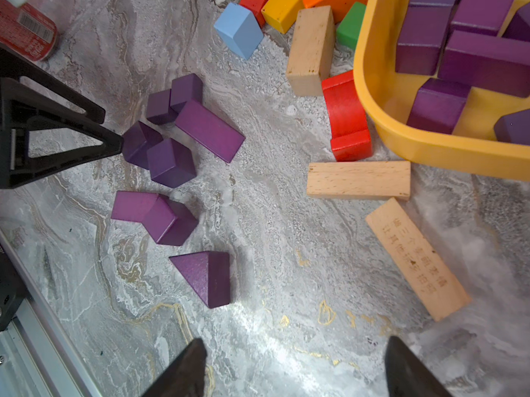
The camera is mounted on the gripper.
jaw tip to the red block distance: 168mm.
